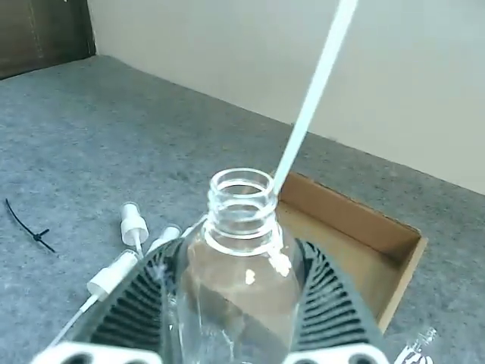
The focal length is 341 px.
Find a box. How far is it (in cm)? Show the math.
Location: (379, 236)
Edge pixels: (282, 224), (408, 283)
Size in pixels = √((408 − 282)² + (283 − 224)²) = 139 px
Physical size ≈ 12.9 cm
Depth = focal length × physical size ÷ size in pixels = 341 × 12.9 ÷ 139 = 31.6 cm
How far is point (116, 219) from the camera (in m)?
0.338
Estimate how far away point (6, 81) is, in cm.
57.7
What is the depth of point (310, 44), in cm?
44.8
